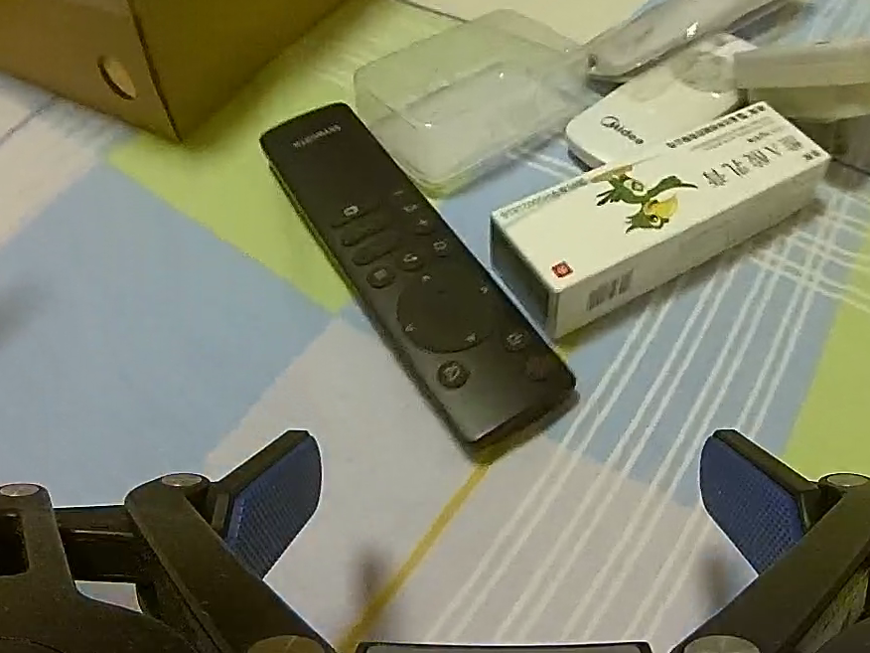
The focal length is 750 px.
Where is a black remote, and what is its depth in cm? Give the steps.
Position in the image: (411, 271)
Endpoints: (364, 308), (458, 238)
Span in pixels = √((458 − 364)² + (308 − 238)²) = 117 px
True span ≈ 3.8 cm
Depth = focal length × true span ÷ span in pixels = 750 × 3.8 ÷ 117 = 24.4 cm
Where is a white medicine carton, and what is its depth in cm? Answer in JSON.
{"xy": [654, 222], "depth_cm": 23.4}
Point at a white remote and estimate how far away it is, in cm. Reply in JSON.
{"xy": [625, 137], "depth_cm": 28.0}
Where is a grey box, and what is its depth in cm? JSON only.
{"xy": [823, 73], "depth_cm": 25.6}
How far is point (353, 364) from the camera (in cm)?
22.9
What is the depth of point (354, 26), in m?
0.357
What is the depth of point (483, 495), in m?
0.201
